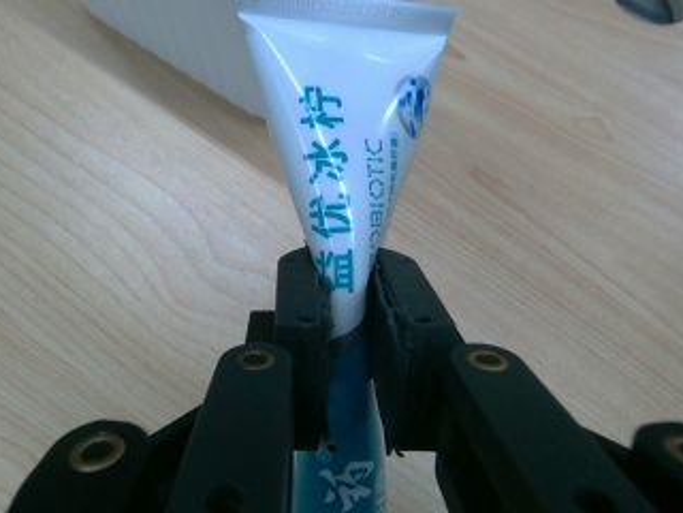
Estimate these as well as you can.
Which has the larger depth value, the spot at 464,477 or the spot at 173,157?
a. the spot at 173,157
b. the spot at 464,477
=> a.
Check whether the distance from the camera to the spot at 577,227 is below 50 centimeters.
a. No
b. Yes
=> b.
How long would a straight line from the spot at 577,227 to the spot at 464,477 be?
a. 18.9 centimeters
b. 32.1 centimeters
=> a.
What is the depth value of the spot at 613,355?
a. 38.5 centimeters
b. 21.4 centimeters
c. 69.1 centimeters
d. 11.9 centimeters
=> b.
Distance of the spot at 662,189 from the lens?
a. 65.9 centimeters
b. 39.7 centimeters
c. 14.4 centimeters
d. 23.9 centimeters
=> d.
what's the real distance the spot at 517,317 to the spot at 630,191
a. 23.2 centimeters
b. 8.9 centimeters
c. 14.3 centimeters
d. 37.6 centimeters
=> b.
